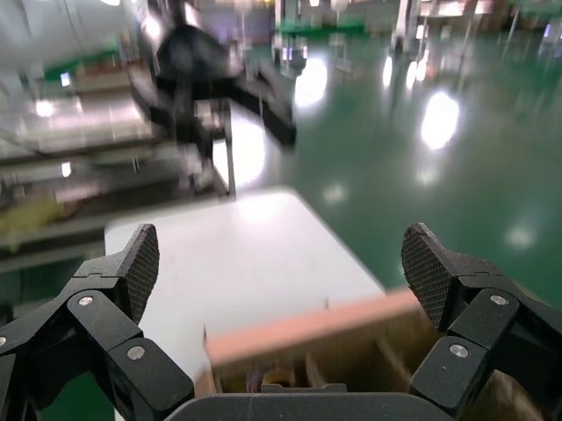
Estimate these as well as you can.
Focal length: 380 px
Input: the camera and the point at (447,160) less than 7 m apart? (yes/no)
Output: Yes.
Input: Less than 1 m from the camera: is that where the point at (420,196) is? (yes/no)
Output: No.
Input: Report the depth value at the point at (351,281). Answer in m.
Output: 0.90
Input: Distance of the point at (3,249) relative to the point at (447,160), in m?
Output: 3.00
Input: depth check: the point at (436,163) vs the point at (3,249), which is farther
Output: point at (436,163)
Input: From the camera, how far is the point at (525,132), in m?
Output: 3.56
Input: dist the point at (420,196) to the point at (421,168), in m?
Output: 0.40
